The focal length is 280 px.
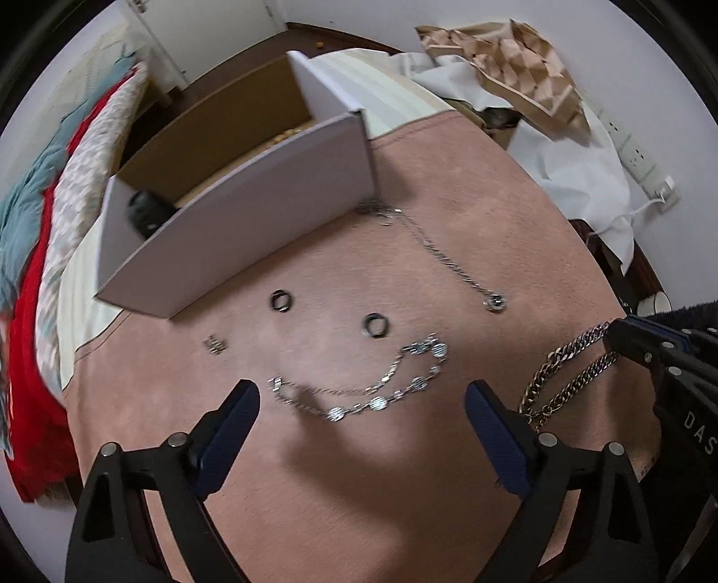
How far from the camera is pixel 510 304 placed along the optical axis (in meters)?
0.14

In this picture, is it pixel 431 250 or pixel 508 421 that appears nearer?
pixel 508 421

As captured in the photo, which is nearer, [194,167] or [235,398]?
[235,398]

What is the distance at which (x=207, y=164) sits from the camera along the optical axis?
19.2cm

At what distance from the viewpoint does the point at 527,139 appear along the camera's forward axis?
0.45m

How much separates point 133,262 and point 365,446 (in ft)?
0.52

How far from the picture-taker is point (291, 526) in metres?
0.12

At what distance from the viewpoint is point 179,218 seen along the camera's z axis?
0.10m

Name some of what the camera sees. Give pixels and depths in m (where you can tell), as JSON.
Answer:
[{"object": "thin pendant necklace", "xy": [444, 260]}, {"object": "silver disc bracelet", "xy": [372, 390]}, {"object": "small earring", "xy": [215, 345], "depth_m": 0.161}, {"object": "white open box", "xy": [242, 215], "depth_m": 0.127}, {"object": "pink mat", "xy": [341, 484], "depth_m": 0.128}]

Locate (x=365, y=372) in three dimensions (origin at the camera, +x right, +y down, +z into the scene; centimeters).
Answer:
(0.2, 3.6, 14.3)

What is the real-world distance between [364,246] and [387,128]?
109 millimetres

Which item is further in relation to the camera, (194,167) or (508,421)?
(194,167)

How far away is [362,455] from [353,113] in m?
0.17

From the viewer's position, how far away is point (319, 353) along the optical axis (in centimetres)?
14.9

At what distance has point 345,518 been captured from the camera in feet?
0.40

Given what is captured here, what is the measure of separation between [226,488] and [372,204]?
0.21 meters

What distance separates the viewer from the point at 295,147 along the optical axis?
0.10 meters

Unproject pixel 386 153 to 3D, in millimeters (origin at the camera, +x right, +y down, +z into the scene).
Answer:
(18, -109, 177)
